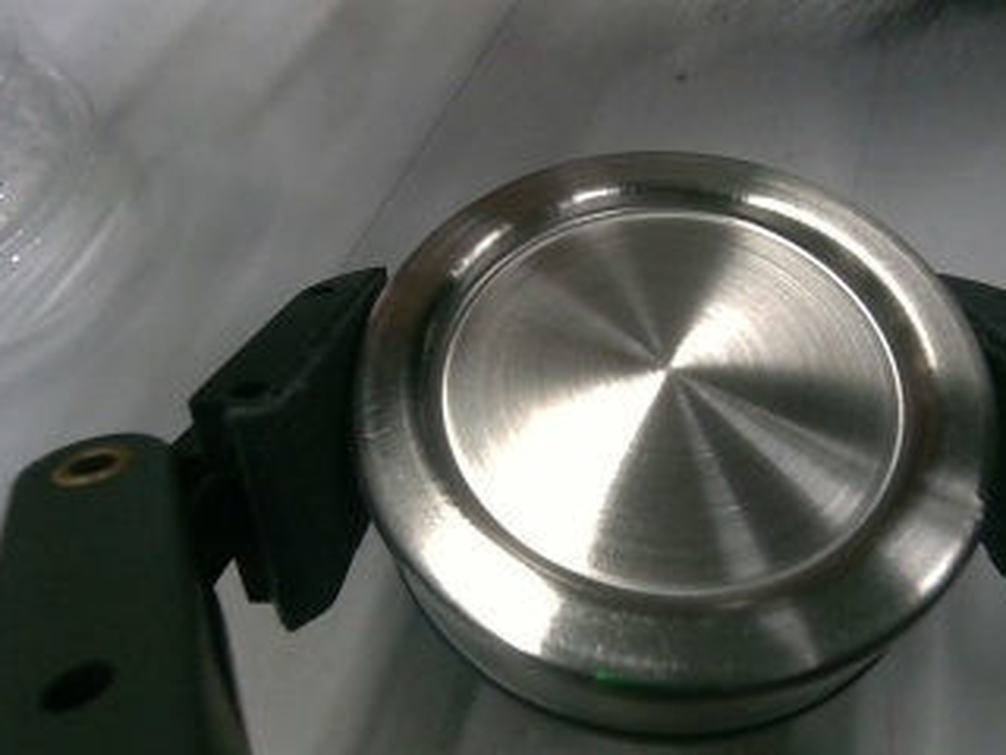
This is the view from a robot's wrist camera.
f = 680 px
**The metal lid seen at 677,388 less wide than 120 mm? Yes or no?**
Yes.

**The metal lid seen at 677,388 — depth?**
8.0 cm.

